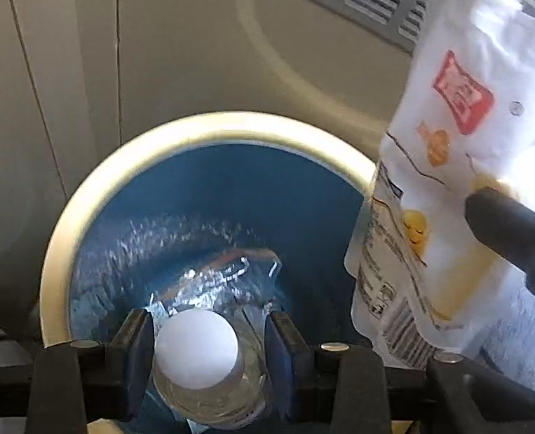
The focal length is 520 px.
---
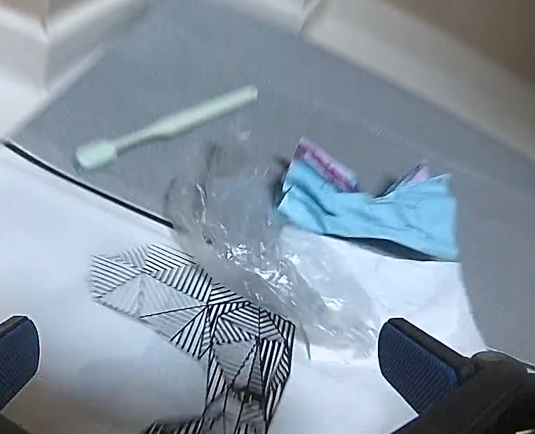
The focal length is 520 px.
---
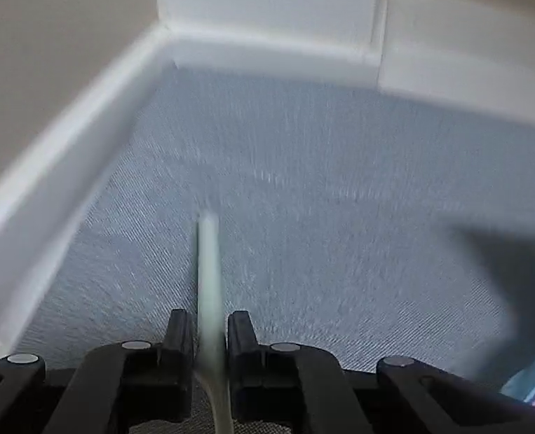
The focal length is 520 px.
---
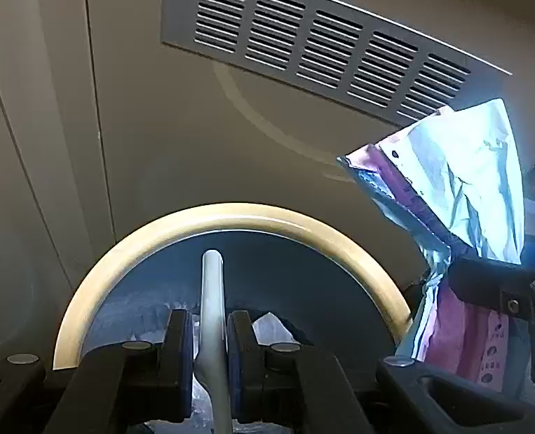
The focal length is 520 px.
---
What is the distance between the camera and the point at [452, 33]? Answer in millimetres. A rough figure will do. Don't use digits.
Two hundred ninety-six millimetres
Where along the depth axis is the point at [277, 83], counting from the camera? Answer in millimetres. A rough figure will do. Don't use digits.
Three hundred seventy-nine millimetres
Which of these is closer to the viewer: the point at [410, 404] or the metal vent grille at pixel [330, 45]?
The point at [410, 404]
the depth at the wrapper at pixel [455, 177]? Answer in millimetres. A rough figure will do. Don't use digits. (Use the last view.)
Two hundred nine millimetres
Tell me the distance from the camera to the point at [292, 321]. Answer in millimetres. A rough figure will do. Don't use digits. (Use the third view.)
Two hundred thirty-four millimetres
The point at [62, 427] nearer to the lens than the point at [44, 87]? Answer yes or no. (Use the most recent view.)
Yes
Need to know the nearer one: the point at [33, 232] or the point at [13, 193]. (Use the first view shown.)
The point at [13, 193]
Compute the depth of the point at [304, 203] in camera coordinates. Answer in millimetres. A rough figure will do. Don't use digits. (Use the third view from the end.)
Three hundred seventy-five millimetres
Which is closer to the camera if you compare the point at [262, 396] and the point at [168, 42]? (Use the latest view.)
The point at [262, 396]
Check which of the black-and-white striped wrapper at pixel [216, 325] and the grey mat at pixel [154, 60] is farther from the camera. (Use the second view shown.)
The grey mat
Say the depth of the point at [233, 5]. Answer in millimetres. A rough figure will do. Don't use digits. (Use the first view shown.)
Three hundred forty-eight millimetres
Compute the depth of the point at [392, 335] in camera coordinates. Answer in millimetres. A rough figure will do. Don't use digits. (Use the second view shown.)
One hundred thirty-eight millimetres
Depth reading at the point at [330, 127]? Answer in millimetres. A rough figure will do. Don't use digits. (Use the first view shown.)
Four hundred twenty-six millimetres
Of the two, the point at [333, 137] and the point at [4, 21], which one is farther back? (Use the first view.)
The point at [333, 137]
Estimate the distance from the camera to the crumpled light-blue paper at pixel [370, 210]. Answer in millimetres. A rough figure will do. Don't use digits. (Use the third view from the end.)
Three hundred seventy-six millimetres
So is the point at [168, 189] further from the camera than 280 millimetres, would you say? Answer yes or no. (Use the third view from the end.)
Yes
